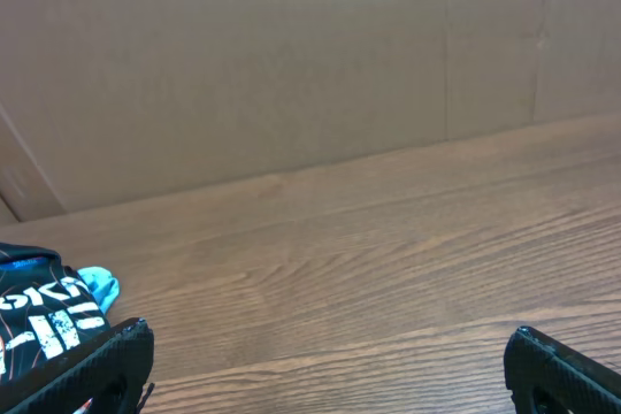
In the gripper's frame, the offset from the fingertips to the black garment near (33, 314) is 9.7 in to the left, 5.6 in down and 6.4 in forward.
